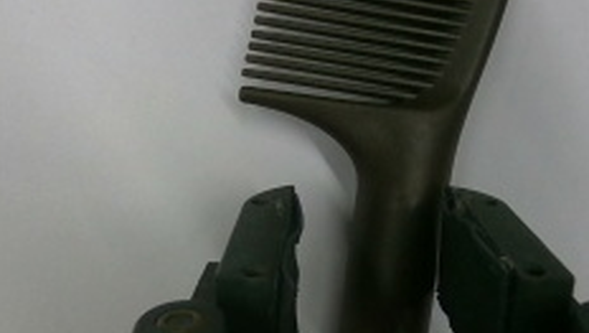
Query: Looking at this photo, is the point at (587,189) farther from the camera than the comb handle near (397,278)? (Y/N)
Result: Y
Query: How far away does the point at (196,105) sit from the point where this was shot? Reply in plain English.
Result: About 0.115 m.
Query: Let me know the depth of the teeth near (371,11). Reply in plain English.
Result: I'd say 0.095 m.
Query: How far from the comb handle near (397,278) is the teeth near (371,11)? Reply in plain English.
Result: Just about 0.046 m.
Query: Could you estimate how far the point at (562,16) is from the camera? Reply in plain English.
Result: Roughly 0.122 m from the viewpoint.
